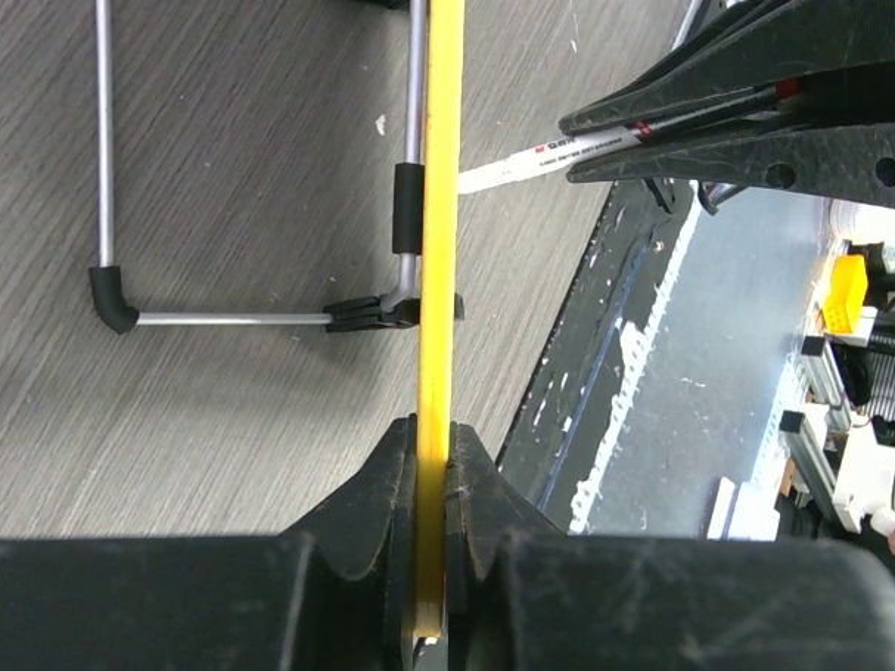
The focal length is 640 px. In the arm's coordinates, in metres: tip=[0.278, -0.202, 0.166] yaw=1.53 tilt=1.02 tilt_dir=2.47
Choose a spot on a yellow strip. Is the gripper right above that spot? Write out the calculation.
Yellow strip: at (444, 92)
Where the gripper would land: (169, 372)
Error right in the image ≈ -0.021 m, ignoring height (the point only appears right of the landing spot because of the viewpoint)
Error up in the image ≈ 0.067 m
Image right, in the arm's axes = (cos(yaw), sin(yaw)) = (cos(1.53), sin(1.53)) = (0.041, 0.999)
Image up, in the arm's axes = (-sin(yaw), cos(yaw)) = (-0.999, 0.041)
Move = error right · image right + error up · image up = -0.021 · (0.041, 0.999) + 0.067 · (-0.999, 0.041) = (-0.068, -0.018) m
Target = tip + move = (0.278, -0.202) + (-0.068, -0.018) = (0.210, -0.220) m
Length of the move = √((-0.068)² + (-0.018)²) = 0.070 m
Lined up (within 0.02 m)? 0.070 ≥ 0.02, so no
